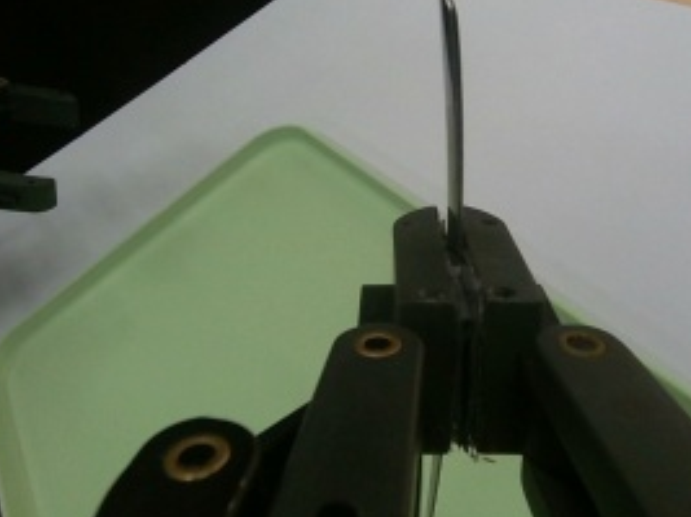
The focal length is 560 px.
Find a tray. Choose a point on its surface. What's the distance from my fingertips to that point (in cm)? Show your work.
Where the fingertips would meet: pixel (442, 254), depth ≈ 11.2 cm
Tray: pixel (190, 332), depth ≈ 33.9 cm
Forward = object depth - fingertip depth = 33.9 - 11.2 = 22.7 cm
Right of the fingertips ≈ -13.4 cm
Down from the fingertips ≈ 6.0 cm
Total distance = √(forward² + right² + down²) = √(22.7² + (-13.4)² + 6.0²) = 27.0 cm
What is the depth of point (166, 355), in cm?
33.4
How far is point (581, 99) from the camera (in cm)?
35.5
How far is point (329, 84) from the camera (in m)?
0.458
